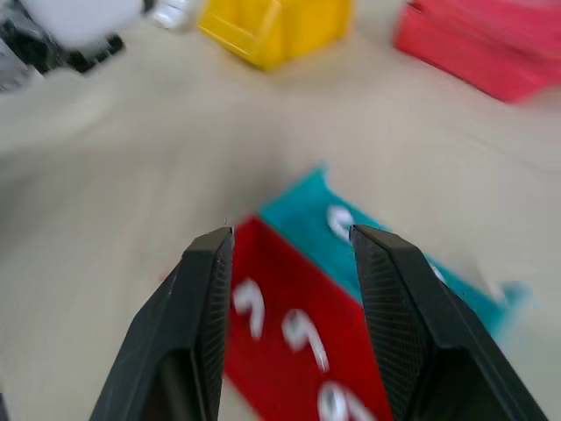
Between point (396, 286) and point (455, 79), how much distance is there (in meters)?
0.434

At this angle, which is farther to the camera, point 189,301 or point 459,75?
point 459,75

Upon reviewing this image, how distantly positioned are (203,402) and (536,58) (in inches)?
17.92

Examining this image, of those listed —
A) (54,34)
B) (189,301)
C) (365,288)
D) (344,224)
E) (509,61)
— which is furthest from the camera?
(509,61)

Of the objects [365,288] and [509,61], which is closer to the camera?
[365,288]

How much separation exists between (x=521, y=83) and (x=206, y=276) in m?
0.446

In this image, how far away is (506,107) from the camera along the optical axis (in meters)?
0.378

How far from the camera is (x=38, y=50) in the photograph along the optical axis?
0.582 feet

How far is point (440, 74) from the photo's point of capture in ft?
1.401

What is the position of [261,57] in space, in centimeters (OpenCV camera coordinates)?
(-1.7, -17.1, 39.3)

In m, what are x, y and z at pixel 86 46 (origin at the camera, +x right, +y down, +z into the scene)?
(-0.095, -0.081, 0.172)

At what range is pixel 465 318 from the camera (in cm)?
6.0

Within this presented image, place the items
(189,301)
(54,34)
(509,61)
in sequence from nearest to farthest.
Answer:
(189,301), (54,34), (509,61)

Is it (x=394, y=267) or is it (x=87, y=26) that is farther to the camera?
(x=87, y=26)

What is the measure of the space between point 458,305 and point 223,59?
44.6cm

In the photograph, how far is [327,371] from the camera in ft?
0.645

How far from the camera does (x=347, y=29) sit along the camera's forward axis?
47.8 centimetres

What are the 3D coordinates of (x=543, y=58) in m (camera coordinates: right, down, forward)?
(0.276, -0.156, 0.361)

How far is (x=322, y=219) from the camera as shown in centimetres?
26.6

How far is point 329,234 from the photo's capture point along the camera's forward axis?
0.840ft

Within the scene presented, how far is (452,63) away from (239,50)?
258mm

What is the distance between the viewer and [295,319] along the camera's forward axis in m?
0.213

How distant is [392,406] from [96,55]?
201 millimetres
